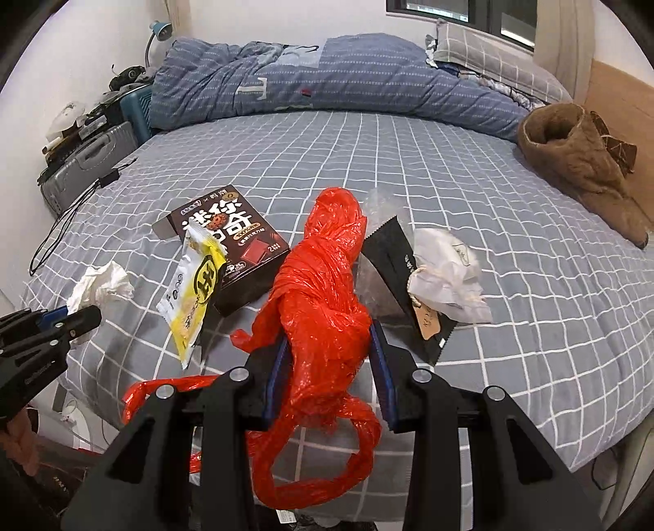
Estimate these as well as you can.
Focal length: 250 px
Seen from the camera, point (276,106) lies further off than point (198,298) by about 56 cm.
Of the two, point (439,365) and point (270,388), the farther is point (439,365).
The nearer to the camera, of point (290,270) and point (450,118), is point (290,270).
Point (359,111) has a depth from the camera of 75 cm.
